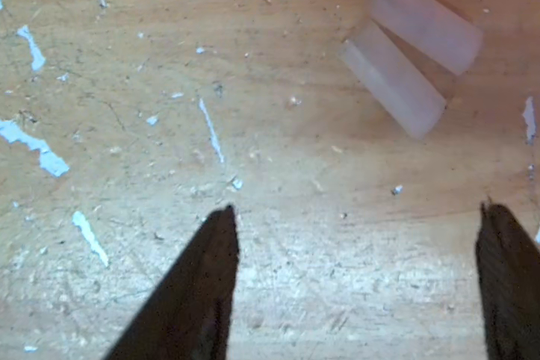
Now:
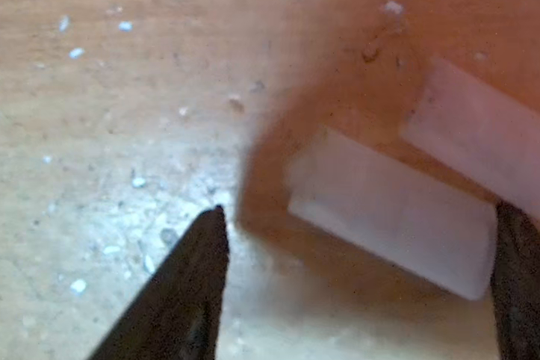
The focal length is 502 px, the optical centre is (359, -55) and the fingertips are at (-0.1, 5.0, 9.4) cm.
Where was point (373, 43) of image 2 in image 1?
out of view
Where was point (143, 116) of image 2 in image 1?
[207, 8]
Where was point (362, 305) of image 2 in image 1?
[336, 129]
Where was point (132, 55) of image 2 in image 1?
out of view
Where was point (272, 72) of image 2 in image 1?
out of view
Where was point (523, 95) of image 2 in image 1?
out of view
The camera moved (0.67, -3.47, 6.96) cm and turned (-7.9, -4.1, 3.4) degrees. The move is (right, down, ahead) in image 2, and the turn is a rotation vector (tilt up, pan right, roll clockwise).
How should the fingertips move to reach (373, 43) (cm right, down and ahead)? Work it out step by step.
Same point in image 1: out of view, so can't triangulate
Estimated depth ~ 9.8 cm
Right of the camera = (x - centre x) * depth / focal length = (373 - 359) * 9.8 / 502 = 0.3 cm
Down from the camera = (y - centre y) * depth / focal length = (43 - (-55)) * 9.8 / 502 = 1.9 cm
Offset = (right, down, depth) - fingertips = (0.3, 1.9, 9.8) - (-0.1, 5.0, 9.4) = (0.4, -3.1, 0.4) cm
Between the fingers? no
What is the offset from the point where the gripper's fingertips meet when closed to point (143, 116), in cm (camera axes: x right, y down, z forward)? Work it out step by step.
Same point in image 1: (207, 8)
Lens distortion: small
Without the rotation = (207, 8) rotated by (7.9, 4.1, -3.4) degrees = (248, -54)
Disparity in y = -54 - 116 = -170 px
Pixels from centre = -54 - (-55) = 1 px
Depth = (focal length * move down - pixels from centre * move ahead) / disparity = (502 * (-3.47) - 1 * 6.96) / (-170) = (-1741.94 - 6.96) / (-170) = -1748.9 / (-170) = 10.3 cm
Right of the camera ~ -4.4 cm
Down from the camera ~ 3.3 cm
Offset = (right, down, depth) - fingertips = (-4.4, 3.3, 10.3) - (-0.1, 5.0, 9.4) = (-4.3, -1.7, 0.9) cm
Between the fingers? no
